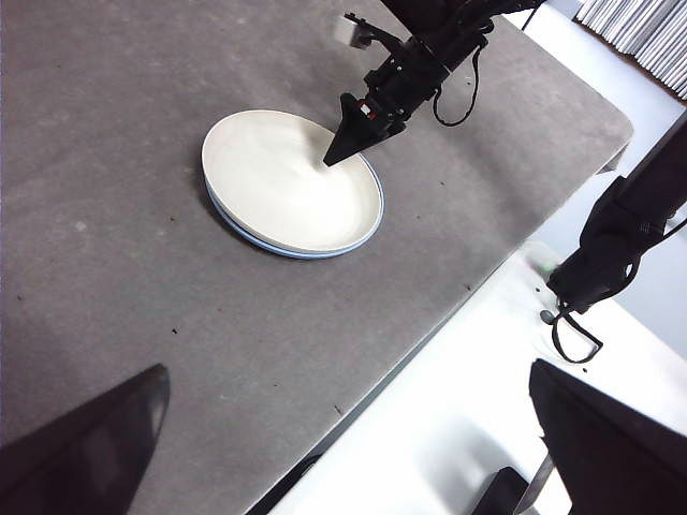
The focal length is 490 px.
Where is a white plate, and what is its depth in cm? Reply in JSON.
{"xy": [268, 177], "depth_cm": 55.0}
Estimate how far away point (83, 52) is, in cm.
58.7
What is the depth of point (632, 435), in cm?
8.4
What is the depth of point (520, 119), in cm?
81.7
